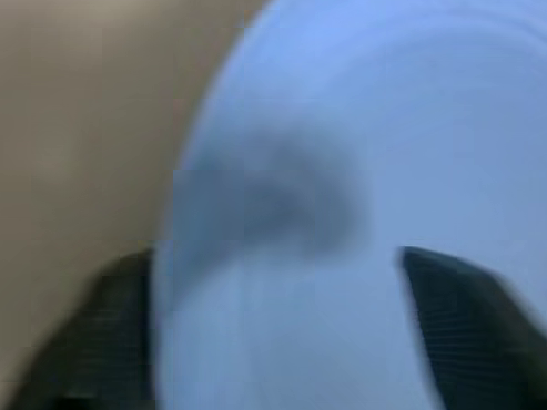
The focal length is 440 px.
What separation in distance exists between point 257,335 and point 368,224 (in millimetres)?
42

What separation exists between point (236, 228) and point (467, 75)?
8.6cm

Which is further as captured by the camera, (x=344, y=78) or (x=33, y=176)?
(x=344, y=78)

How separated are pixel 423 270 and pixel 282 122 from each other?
0.159 feet

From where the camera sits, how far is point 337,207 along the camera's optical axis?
11.7 cm

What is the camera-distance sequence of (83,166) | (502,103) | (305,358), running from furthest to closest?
(502,103) → (305,358) → (83,166)

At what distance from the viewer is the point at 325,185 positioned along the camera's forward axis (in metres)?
0.116

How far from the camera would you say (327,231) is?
0.380 ft

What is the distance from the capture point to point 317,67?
115 millimetres

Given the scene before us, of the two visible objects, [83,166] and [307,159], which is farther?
[307,159]

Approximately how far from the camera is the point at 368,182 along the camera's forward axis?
4.76 inches

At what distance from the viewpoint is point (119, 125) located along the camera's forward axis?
3.74 inches

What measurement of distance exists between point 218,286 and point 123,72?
0.053 metres

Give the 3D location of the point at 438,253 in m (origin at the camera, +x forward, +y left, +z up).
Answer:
(0.101, -0.037, -0.011)

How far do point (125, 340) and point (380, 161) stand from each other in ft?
0.270

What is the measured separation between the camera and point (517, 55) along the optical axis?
5.64 inches

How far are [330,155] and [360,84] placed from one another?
0.022m

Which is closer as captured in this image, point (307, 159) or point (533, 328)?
point (533, 328)

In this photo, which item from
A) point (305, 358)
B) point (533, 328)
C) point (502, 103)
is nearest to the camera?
point (533, 328)

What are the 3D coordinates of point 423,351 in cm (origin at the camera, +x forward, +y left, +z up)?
(9.7, -3.3, -3.3)

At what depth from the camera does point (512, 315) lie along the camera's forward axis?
74 mm

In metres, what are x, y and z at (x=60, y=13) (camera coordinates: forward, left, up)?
(0.092, 0.046, 0.041)

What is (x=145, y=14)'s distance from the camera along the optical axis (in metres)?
0.099
